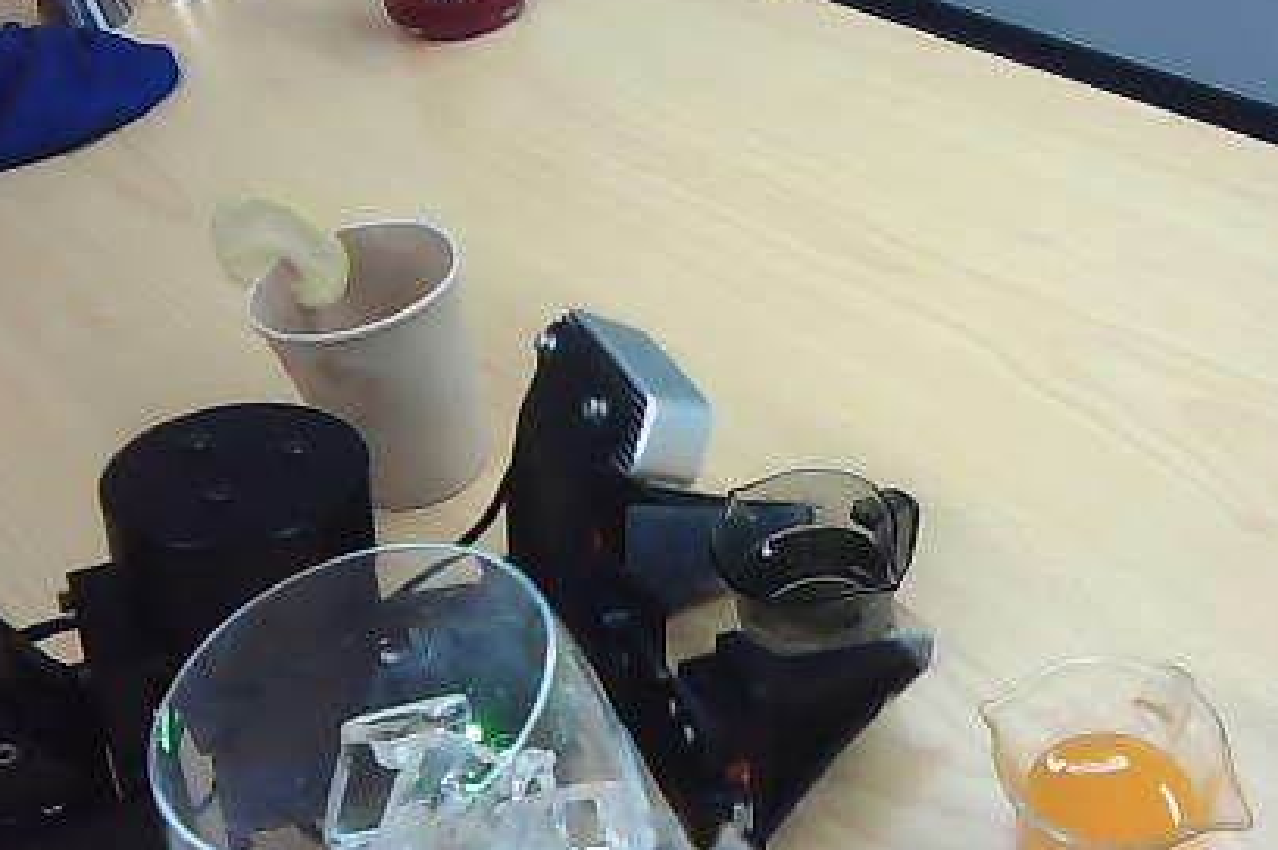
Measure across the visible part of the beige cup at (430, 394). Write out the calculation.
Physical size ≈ 8.9 cm
Endpoints: (350, 277), (480, 468)
Size in the image = sqrt((480 - 350)^2 + (468 - 277)^2) = 231 px
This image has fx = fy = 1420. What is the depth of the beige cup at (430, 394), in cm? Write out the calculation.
Distance from the camera = focal length * physical size / size in the image = 1420 * 8.9 / 231 = 54.7 cm
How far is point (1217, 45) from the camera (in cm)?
214.3
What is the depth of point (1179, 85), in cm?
223.2
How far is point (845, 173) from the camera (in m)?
0.722
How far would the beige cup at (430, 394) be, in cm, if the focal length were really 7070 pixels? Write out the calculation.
Distance from the camera = focal length * physical size / size in the image = 7070 * 8.9 / 231 = 272.4 cm
